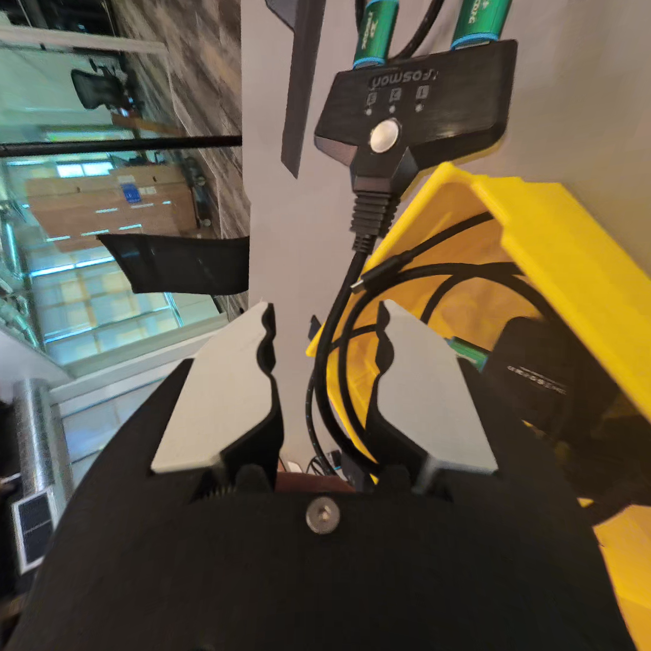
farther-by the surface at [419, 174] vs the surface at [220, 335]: 3 centimetres.
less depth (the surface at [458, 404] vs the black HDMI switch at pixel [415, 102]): The surface at [458, 404].
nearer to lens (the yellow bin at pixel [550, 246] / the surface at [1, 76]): The yellow bin at pixel [550, 246].
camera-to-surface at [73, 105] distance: 414 centimetres.
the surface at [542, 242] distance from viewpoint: 10 centimetres.
